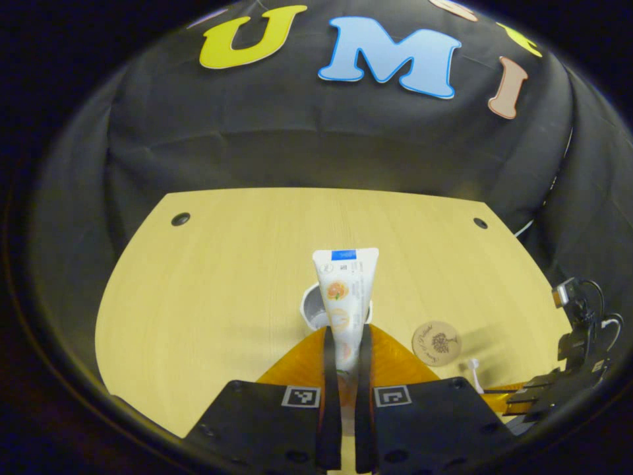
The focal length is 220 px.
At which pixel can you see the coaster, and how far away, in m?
(436, 343), 0.263 m

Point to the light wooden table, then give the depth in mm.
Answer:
[222, 277], 360 mm

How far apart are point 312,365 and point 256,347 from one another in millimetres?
225

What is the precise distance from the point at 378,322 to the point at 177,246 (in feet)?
1.50

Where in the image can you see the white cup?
(314,309)

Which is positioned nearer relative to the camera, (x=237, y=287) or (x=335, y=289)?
(x=335, y=289)

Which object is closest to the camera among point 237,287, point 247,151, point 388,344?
point 388,344

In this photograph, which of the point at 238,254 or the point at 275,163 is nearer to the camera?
the point at 238,254

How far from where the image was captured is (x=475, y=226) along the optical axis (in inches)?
20.12

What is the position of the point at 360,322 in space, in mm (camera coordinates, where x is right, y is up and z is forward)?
(25, -58, 115)

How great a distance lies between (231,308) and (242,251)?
0.14 m

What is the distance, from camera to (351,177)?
1.984ft

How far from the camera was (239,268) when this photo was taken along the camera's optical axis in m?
0.38

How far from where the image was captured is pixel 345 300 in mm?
111

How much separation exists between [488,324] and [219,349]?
0.48 meters

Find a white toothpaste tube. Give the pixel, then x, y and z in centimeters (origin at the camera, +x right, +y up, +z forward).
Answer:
(345,290), at (1.5, -3.3, 11.0)

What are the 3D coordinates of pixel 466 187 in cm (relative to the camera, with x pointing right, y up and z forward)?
(52.4, 21.2, 59.1)

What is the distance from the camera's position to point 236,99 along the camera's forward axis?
0.43 metres

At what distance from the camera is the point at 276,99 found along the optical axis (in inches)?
17.43

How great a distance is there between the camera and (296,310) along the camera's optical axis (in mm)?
319

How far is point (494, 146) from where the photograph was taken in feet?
1.51
